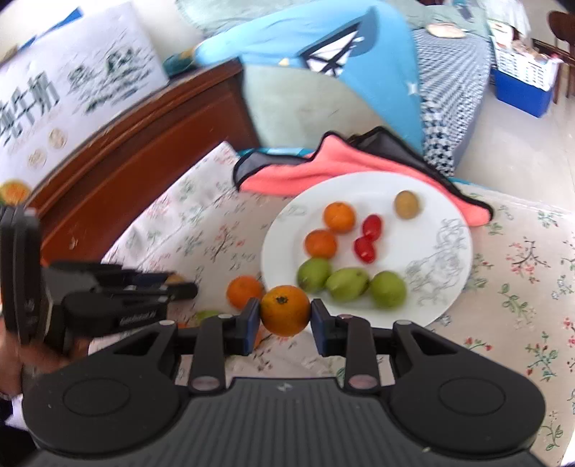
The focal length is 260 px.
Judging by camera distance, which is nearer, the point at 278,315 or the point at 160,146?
the point at 278,315

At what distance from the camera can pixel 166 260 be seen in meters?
0.33

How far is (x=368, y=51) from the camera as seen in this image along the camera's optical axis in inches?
9.94

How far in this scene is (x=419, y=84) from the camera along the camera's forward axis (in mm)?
271

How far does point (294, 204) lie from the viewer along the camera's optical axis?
1.009 ft

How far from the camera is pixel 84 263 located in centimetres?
21.6

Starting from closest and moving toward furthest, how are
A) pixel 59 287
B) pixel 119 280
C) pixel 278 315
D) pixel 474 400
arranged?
pixel 474 400 < pixel 278 315 < pixel 59 287 < pixel 119 280

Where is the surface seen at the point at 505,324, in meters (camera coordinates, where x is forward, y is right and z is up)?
(0.158, 0.185, -0.069)

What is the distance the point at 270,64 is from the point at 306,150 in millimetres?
161

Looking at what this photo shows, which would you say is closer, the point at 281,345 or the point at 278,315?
the point at 278,315

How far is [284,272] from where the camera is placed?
0.25 meters

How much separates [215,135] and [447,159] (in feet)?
1.37

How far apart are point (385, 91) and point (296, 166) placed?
15.5cm

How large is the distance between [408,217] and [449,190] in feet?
0.22

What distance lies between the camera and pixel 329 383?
57mm

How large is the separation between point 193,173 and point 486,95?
173.7 centimetres

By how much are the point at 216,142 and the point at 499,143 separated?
113.8cm

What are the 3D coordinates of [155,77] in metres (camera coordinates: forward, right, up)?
(0.365, -0.225, 0.289)

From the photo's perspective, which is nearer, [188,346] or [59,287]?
[188,346]

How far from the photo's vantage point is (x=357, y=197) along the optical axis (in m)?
0.29

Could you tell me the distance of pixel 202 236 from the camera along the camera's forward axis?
0.34 metres

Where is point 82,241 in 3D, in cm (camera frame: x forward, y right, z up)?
(31.6, -29.9, 0.1)

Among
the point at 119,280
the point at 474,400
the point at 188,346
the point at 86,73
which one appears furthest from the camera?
the point at 86,73
